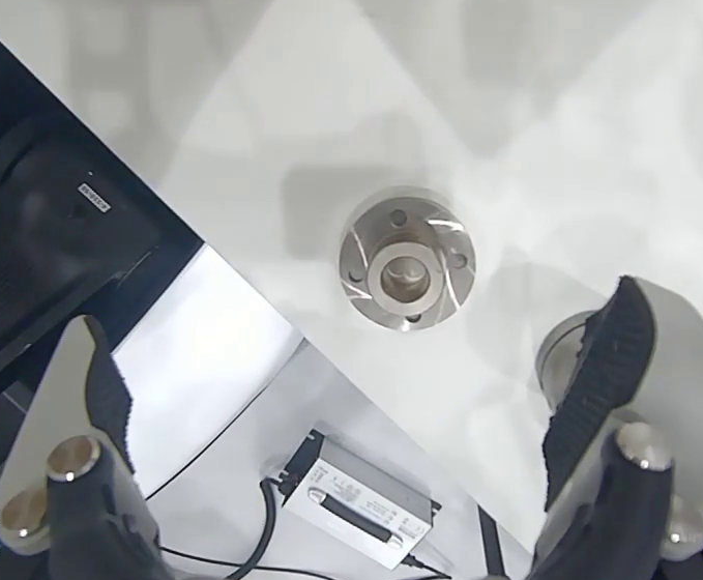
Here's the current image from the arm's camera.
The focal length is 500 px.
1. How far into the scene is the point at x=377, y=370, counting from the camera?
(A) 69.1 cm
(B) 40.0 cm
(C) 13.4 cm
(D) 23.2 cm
D
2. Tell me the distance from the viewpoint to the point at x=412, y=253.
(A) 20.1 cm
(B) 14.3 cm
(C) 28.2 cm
A
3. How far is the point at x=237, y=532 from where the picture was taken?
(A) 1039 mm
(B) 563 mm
A
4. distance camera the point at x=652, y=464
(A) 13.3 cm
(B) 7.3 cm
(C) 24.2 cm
B
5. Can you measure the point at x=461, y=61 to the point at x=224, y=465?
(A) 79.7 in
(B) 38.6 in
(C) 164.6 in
B
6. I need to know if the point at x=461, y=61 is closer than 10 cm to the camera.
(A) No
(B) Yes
A
